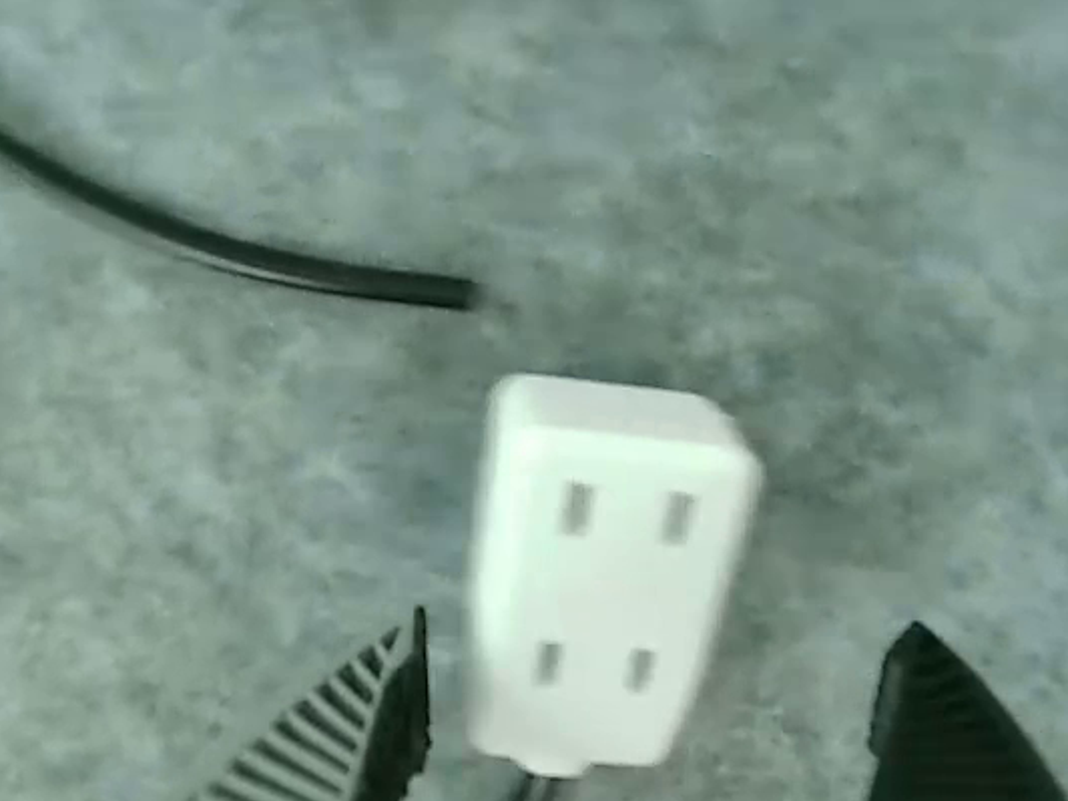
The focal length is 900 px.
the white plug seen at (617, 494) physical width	1.3 inches.
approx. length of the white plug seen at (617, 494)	2.0 inches.
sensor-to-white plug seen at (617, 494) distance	4.2 inches.
